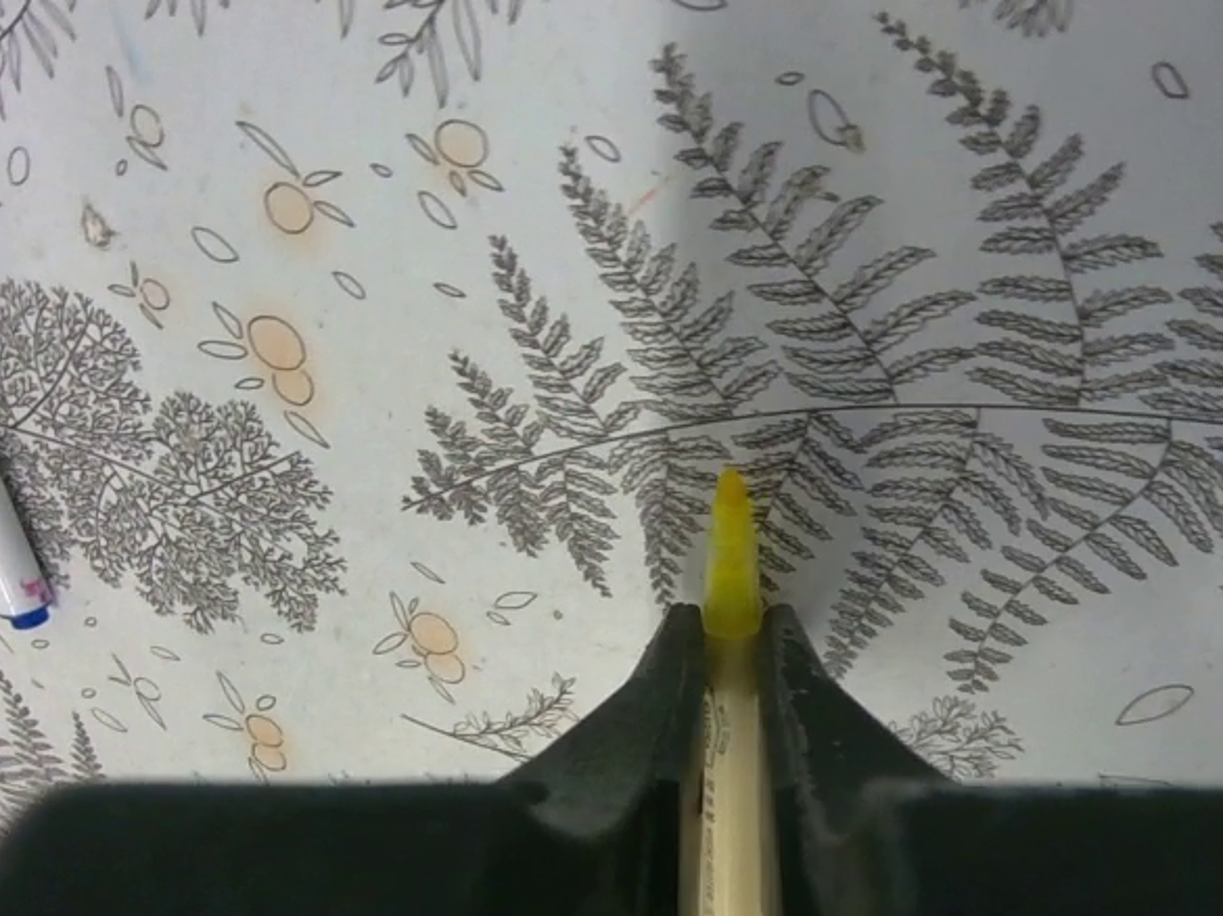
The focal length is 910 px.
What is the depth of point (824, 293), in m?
0.13
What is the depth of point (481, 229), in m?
0.14
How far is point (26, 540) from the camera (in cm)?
19.2
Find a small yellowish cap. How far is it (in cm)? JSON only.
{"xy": [732, 565], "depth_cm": 13.7}
